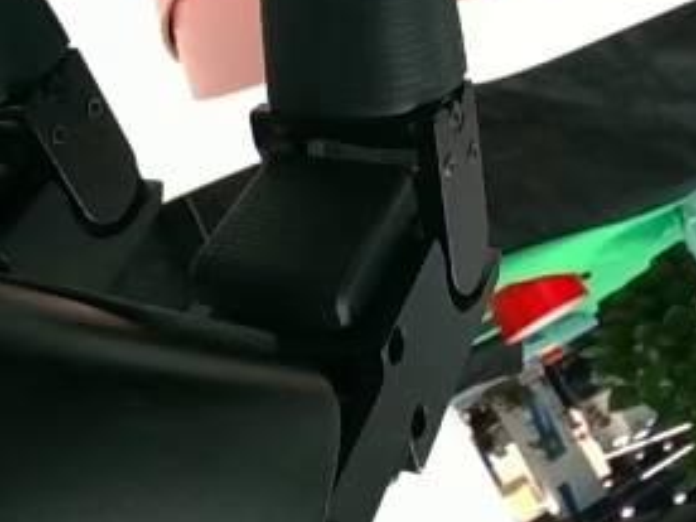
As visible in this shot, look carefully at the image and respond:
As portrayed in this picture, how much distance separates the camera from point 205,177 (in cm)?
57.9

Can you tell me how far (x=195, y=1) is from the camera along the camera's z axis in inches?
12.45

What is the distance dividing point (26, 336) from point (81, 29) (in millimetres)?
327

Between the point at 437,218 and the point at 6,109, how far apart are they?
2.07 inches

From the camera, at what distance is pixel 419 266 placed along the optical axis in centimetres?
11.6

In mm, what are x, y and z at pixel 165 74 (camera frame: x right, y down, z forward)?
(-81, -83, 438)

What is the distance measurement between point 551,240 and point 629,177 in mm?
108

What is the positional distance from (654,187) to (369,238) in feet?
2.813

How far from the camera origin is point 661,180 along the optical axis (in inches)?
36.42

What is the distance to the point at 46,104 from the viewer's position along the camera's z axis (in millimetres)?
118

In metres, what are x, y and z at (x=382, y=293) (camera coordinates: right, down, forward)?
(0.004, 0.003, 0.112)

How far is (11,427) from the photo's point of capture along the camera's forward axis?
0.211 ft

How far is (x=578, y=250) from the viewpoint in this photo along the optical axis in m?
0.918

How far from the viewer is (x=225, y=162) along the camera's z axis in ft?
1.892

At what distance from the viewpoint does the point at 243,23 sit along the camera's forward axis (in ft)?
1.011

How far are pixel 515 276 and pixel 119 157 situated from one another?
2.633 feet

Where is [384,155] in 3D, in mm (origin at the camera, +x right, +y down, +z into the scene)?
(4, -13, 121)

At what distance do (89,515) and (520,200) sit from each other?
82.3cm
